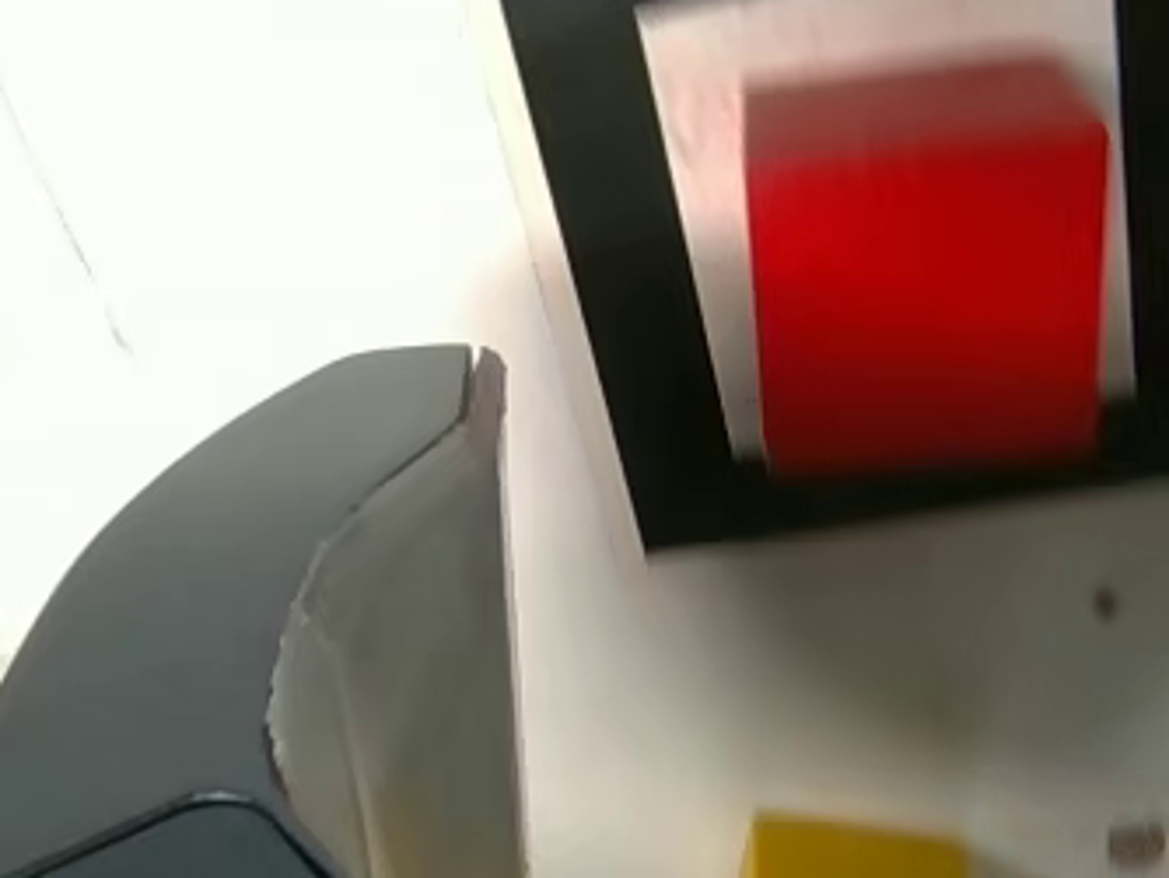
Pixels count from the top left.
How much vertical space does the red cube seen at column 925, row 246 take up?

4.3 cm.

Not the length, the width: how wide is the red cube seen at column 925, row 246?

3.9 cm.

